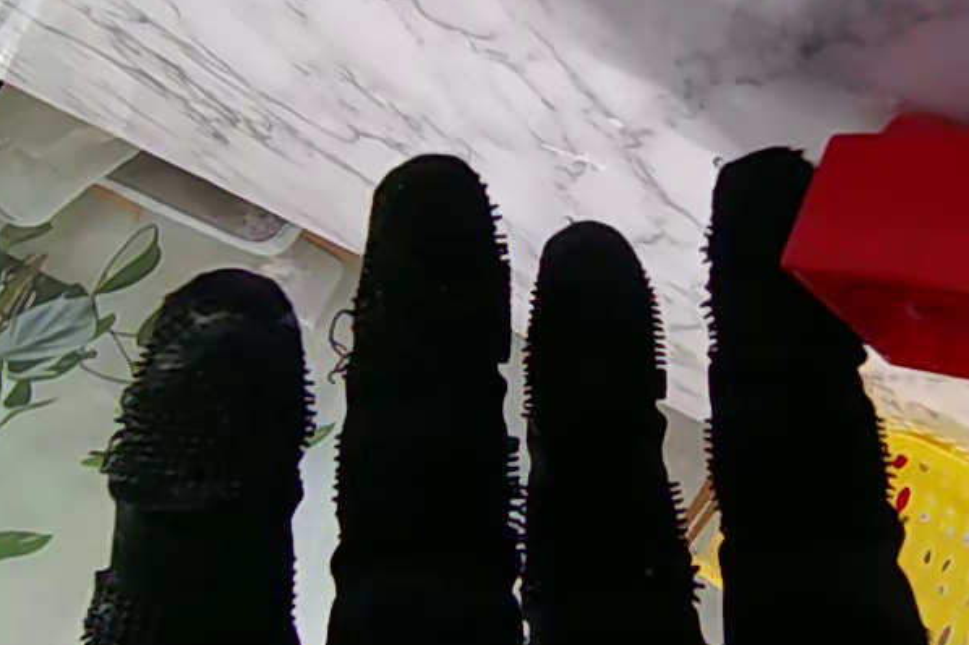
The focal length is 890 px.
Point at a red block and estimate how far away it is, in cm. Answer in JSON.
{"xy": [951, 219], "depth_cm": 8.9}
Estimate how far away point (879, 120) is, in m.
0.113
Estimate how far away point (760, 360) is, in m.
0.108
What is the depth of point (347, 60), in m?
0.197
